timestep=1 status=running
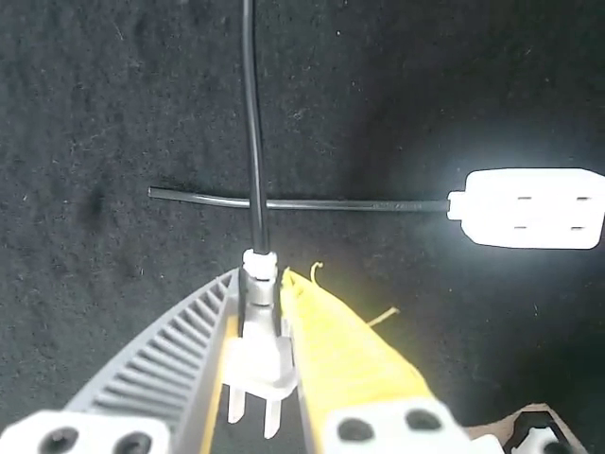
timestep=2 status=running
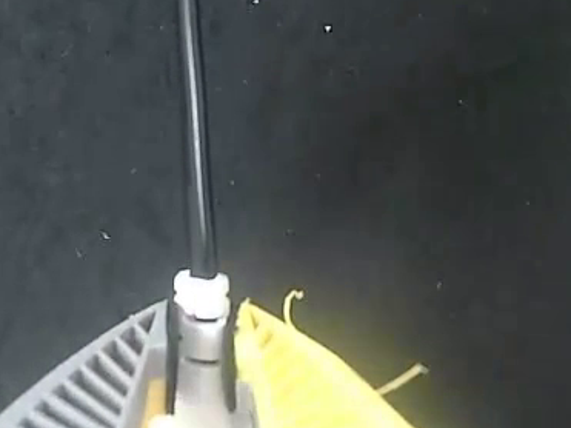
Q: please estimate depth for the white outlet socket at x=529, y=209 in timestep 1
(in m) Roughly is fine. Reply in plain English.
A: Roughly 0.18 m from the viewpoint.
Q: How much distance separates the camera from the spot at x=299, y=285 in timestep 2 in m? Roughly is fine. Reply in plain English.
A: Somewhere near 0.21 m.
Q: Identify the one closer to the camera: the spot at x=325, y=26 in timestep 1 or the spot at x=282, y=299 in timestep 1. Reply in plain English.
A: Closer: the spot at x=282, y=299 in timestep 1
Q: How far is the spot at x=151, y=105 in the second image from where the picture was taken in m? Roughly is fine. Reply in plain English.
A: The spot at x=151, y=105 in the second image sits about 0.22 m away.
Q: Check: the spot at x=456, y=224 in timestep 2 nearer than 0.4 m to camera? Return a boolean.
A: true
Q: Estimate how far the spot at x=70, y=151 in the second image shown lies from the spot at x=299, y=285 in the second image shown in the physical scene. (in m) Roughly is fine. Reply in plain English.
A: It comes to 0.08 m.
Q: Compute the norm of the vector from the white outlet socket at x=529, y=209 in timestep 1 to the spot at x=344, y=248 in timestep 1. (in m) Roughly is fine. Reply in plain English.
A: Around 0.08 m, point to point.
